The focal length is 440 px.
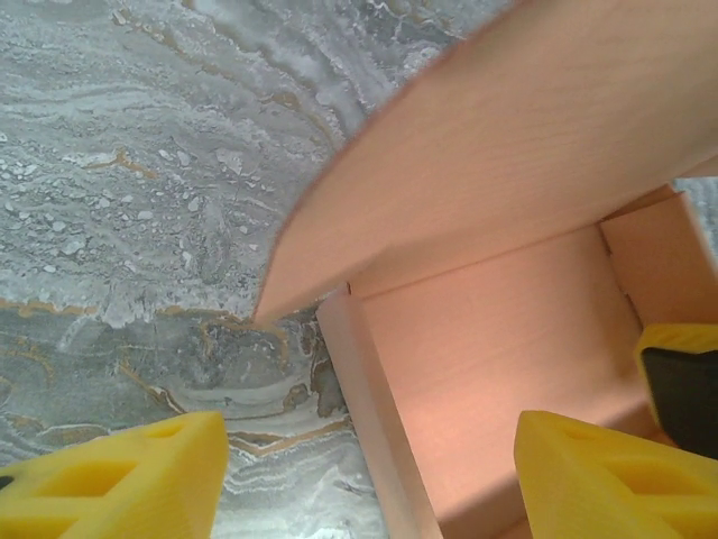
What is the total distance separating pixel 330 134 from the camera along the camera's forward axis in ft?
0.571

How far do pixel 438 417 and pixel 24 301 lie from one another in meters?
0.140

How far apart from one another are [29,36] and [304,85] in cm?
9.1

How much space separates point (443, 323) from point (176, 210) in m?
0.106

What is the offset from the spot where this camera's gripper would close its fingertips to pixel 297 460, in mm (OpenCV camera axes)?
(-23, 28, 53)

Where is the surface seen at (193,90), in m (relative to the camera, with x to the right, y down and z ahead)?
(-0.062, -0.065, 0.158)

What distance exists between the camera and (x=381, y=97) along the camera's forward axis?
18.6cm

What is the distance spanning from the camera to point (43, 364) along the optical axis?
12.7 centimetres

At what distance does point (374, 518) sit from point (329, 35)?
0.187 metres

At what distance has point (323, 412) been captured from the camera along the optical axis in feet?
0.497

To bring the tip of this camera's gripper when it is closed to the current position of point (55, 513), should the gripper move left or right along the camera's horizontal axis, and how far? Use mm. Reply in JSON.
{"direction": "left", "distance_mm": 43}

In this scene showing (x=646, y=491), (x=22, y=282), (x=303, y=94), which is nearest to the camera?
(x=646, y=491)

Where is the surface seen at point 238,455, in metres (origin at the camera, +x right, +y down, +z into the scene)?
(-0.040, 0.059, 0.140)

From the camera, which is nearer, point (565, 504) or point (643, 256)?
point (565, 504)

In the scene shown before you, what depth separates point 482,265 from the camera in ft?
0.607

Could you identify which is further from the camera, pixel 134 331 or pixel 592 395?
pixel 592 395

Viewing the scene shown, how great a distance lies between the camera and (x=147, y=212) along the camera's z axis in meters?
0.145

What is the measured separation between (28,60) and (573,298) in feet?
0.743

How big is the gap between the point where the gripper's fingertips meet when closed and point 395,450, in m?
0.029

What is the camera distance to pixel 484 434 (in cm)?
17.0

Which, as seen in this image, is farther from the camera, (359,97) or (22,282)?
(359,97)

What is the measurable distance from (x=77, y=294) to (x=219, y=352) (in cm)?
4.6

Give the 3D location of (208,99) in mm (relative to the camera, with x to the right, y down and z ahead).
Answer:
(-57, -62, 159)

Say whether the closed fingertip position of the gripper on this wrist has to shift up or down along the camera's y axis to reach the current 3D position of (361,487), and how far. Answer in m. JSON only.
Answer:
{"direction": "down", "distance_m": 0.040}

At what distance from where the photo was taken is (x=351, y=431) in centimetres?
15.3

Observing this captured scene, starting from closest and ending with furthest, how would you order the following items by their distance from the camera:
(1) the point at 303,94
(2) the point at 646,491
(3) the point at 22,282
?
(2) the point at 646,491 < (3) the point at 22,282 < (1) the point at 303,94

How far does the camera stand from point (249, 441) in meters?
0.142
